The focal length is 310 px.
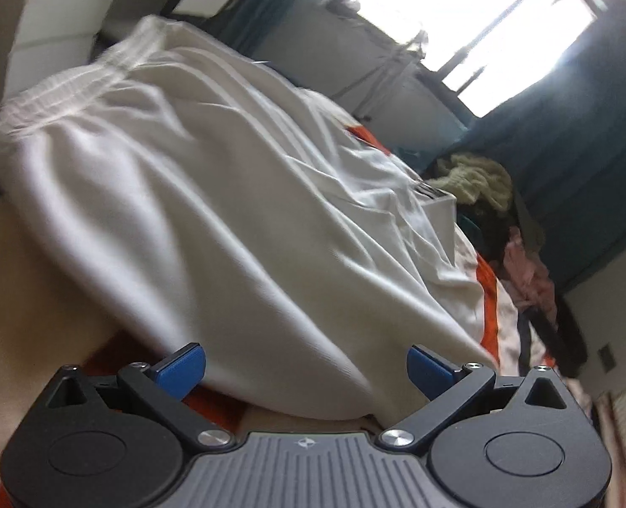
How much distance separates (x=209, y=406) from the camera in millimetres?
166

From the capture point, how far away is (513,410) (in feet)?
0.202

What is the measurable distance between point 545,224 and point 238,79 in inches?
76.34

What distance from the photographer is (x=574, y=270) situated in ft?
5.222

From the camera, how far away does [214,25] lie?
4.450 ft

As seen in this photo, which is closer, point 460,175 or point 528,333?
point 528,333

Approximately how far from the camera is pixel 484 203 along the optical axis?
1304 mm

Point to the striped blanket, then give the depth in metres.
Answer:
(489, 298), 0.611 metres

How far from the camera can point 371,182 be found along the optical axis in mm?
453

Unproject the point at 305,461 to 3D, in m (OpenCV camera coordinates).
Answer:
(-0.001, 0.041, 0.052)

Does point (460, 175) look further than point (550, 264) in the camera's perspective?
No

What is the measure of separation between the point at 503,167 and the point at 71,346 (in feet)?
6.033

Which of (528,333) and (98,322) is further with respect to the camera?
(528,333)

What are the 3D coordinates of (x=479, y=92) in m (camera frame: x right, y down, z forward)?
(0.965, -0.954, 1.462)

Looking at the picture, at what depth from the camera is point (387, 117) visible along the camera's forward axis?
1.573 m

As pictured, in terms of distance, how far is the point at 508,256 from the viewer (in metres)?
1.264

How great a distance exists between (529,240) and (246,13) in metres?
1.937

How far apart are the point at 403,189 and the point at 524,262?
1196 millimetres

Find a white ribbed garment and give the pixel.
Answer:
[220,214]
